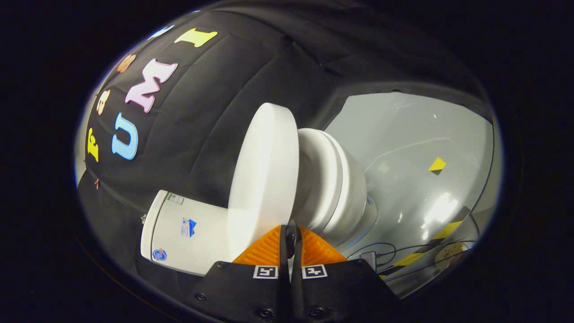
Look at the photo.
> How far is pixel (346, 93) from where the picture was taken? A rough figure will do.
Looking through the camera, pixel (346, 93) is about 74 centimetres away.
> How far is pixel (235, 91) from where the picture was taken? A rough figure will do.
Looking through the camera, pixel (235, 91) is about 60 centimetres away.
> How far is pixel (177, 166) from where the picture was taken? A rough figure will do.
Looking through the camera, pixel (177, 166) is about 68 centimetres away.
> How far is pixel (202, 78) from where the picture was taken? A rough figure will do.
Looking through the camera, pixel (202, 78) is about 49 centimetres away.
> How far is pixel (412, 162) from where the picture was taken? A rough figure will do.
Looking through the camera, pixel (412, 162) is about 34 centimetres away.
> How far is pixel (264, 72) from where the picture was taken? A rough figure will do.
Looking through the camera, pixel (264, 72) is about 59 centimetres away.
